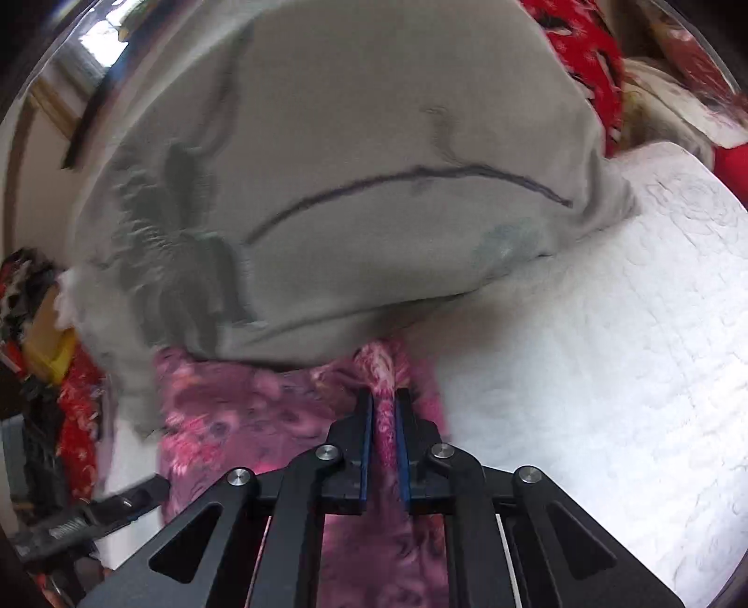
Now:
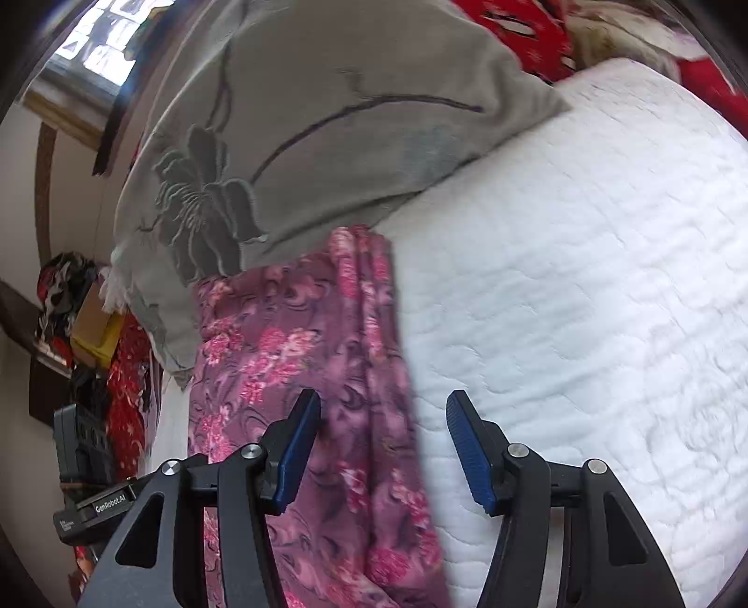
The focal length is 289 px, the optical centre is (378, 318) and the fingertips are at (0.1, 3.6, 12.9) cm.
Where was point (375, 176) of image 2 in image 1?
[433, 269]
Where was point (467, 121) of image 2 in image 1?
[553, 216]
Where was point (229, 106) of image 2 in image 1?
[230, 120]
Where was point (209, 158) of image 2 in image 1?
[190, 192]
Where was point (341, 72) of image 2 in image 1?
[427, 110]
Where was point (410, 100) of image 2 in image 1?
[506, 179]
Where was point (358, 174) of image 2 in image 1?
[412, 263]
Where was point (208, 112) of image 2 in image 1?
[196, 124]
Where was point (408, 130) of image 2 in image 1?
[491, 218]
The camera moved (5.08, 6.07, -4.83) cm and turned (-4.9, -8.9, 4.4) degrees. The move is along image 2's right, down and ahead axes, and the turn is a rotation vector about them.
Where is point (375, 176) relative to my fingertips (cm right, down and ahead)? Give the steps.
In image 1: (433, 269)
Lens distortion: small
Without the rotation = (433, 269) rotated by (4.9, 8.9, -4.4) degrees = (478, 234)
Shift in x = 478 - 375 = 103 px
Pixels from centre = 478 - 378 = 100 px
Depth = (focal length * move right - pixels from centre * move ahead) / shift = (289 * 5.08 - 100 * (-4.83)) / 103 = (1468.12 - (-483)) / 103 = 1951.12 / 103 = 18.9 cm
Right of the camera ≈ -0.2 cm
Down from the camera ≈ -10.2 cm
Offset = (right, down, depth) - fingertips = (-0.2, -10.2, 18.9) - (0.1, 3.6, 12.9) = (-0.3, -13.8, 6.0) cm
If I closed now, would that point be between the fingertips? no
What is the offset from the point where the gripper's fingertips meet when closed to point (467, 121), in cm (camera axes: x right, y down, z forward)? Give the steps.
In image 1: (553, 216)
Lens distortion: too large to triangulate
Depth by eye ≈ 15.6 cm
Right of the camera ≈ 6.1 cm
Down from the camera ≈ -13.4 cm
Offset = (right, down, depth) - fingertips = (6.1, -13.4, 15.6) - (0.1, 3.6, 12.9) = (6.0, -17.0, 2.7) cm
If I closed now, would that point be between the fingertips? no
